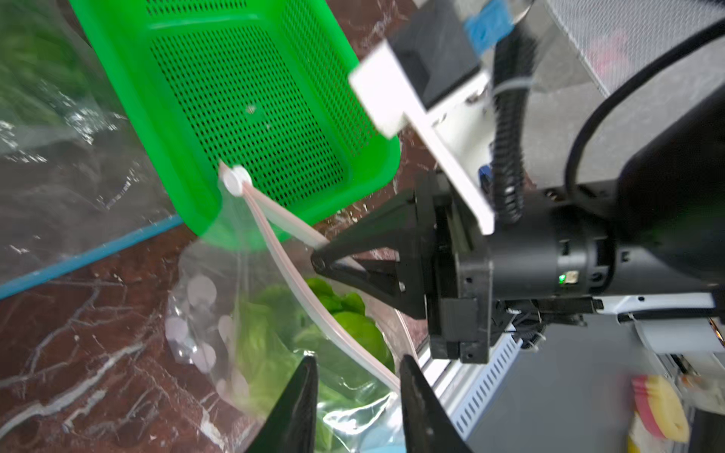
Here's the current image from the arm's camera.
Q: need to line up on the green basket at [227, 74], how much each way
A: 7.7 inches to the left; 4.1 inches up.
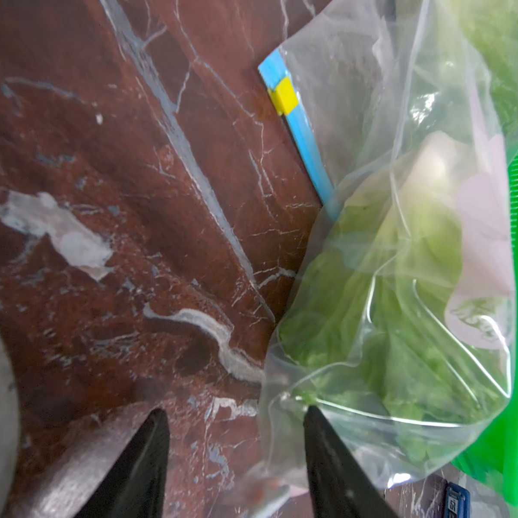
Q: need to line up on the green basket at [491, 461], how much each way
A: 7.4 inches to the right; 5.3 inches down.
